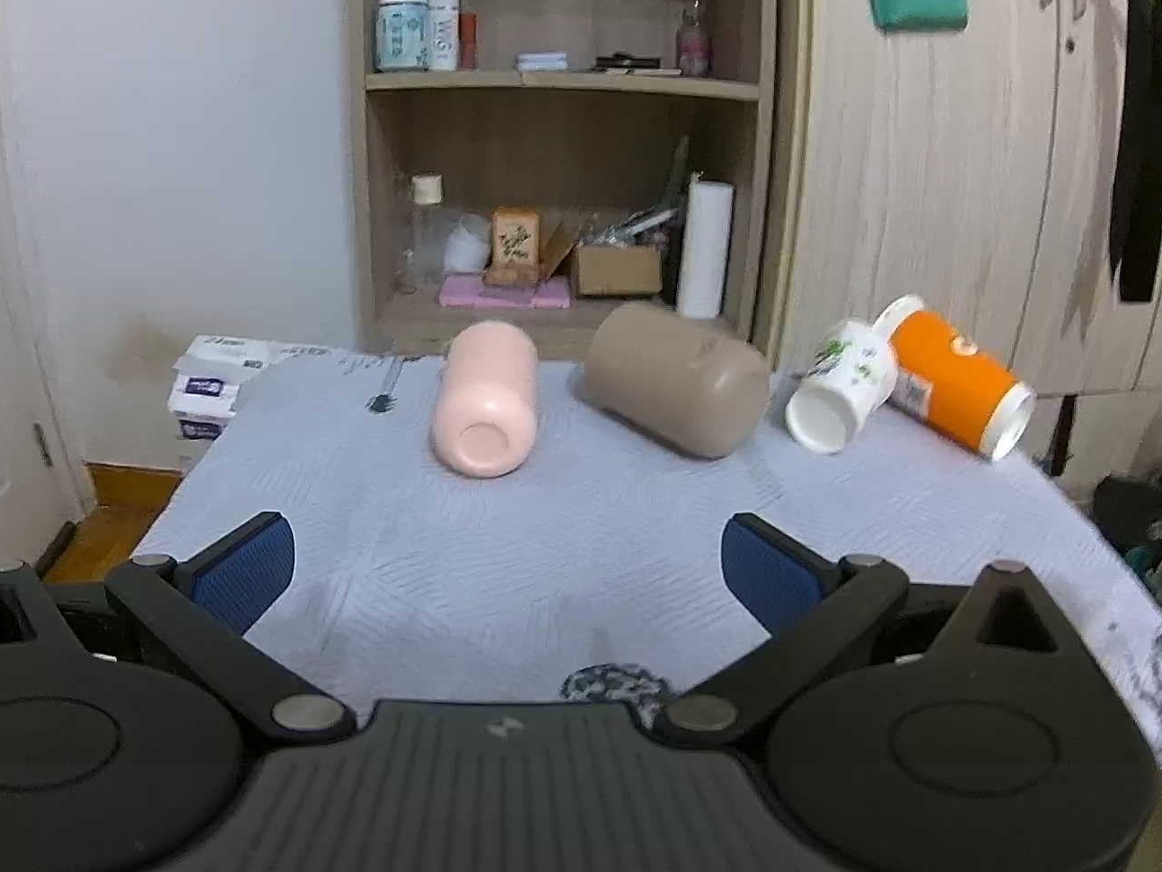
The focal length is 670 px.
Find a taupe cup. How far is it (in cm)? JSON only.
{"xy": [683, 381], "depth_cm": 38.7}
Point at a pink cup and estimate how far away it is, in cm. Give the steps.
Pixel: (484, 421)
Endpoints: (439, 398), (536, 399)
Size in the image = sqrt((536 - 439)**2 + (399 - 398)**2) = 97 px
Actual size ~ 5.5 cm
Depth = focal length * actual size / size in the image = 670 * 5.5 / 97 = 38.0 cm
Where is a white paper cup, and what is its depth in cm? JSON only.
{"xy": [849, 381], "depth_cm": 39.5}
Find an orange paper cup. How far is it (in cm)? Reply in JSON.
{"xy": [953, 385], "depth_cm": 40.7}
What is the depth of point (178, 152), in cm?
109.6
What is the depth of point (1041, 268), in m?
0.682
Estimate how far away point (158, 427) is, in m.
1.351
